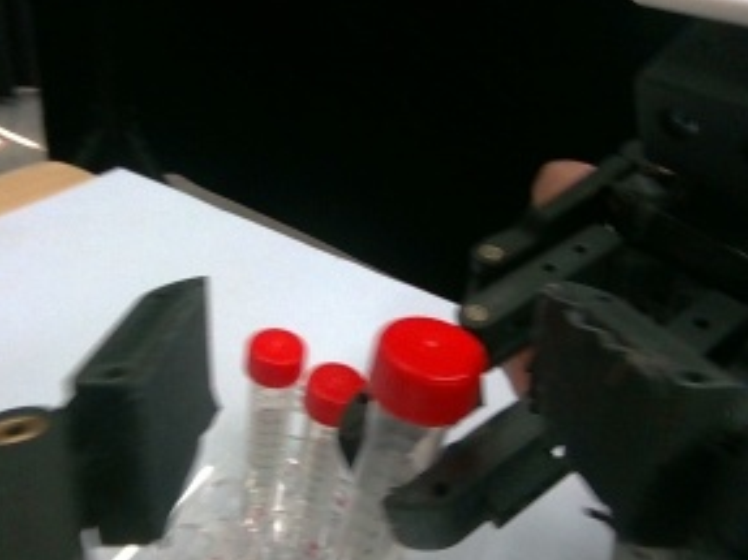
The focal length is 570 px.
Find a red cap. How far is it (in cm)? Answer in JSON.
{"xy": [428, 358], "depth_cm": 10.3}
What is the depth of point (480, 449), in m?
0.12
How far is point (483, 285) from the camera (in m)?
0.16
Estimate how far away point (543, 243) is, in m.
0.16
